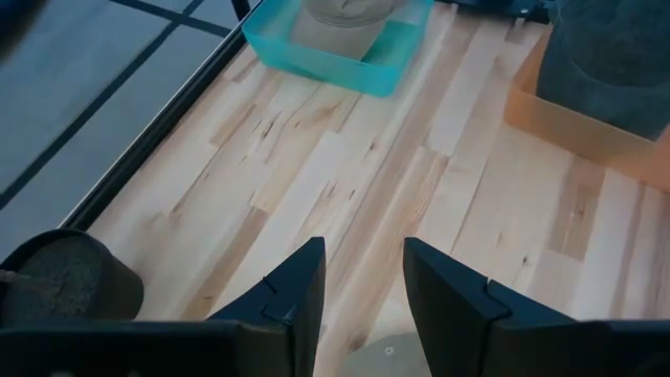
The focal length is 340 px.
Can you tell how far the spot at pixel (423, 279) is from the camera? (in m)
About 0.087 metres
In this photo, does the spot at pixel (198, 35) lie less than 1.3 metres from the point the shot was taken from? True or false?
False
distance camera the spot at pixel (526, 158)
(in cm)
About 43.9 centimetres
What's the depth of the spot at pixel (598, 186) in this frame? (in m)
About 0.412 metres
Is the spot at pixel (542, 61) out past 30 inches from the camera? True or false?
False
